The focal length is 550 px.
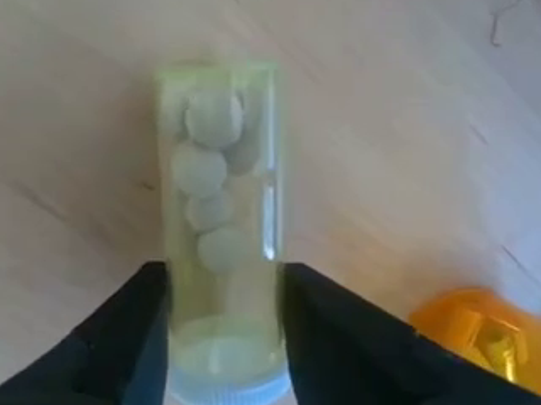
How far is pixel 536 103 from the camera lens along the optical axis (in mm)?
137

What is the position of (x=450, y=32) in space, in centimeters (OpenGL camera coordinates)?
(3.6, 3.5, -12.2)

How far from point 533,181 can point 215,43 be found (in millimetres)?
86

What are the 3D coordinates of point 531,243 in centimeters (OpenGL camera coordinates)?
(6.3, -1.0, -14.9)

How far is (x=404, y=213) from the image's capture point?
13.1 cm

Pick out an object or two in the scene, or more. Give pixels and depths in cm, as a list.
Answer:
- orange bottle (491, 336): 14.2 cm
- greenish bottle (217, 196): 10.2 cm

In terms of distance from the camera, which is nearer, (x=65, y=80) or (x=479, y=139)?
(x=65, y=80)

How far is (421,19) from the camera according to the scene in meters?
0.118

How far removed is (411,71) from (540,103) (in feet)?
0.117

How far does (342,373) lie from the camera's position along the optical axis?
3.16 inches

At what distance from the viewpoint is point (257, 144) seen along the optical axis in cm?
10.2

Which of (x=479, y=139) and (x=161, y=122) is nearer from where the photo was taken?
(x=161, y=122)

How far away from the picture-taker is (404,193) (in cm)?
12.9

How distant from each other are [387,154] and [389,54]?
0.82 inches

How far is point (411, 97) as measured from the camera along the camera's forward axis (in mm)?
123

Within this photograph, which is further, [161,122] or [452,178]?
[452,178]

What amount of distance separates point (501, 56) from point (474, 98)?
0.41 inches

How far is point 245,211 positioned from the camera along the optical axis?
10.4cm
